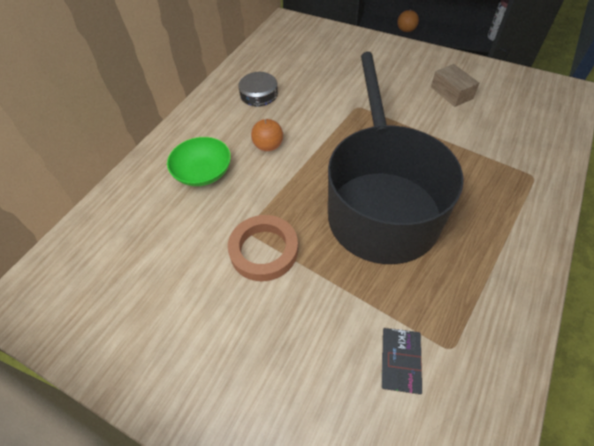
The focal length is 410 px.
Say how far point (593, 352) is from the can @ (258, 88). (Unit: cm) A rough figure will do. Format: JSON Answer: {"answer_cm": 132}
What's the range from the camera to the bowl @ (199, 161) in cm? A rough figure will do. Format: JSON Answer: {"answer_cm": 80}
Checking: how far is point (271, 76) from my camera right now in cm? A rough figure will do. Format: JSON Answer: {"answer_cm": 90}
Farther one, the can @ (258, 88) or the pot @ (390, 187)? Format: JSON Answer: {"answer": "can"}
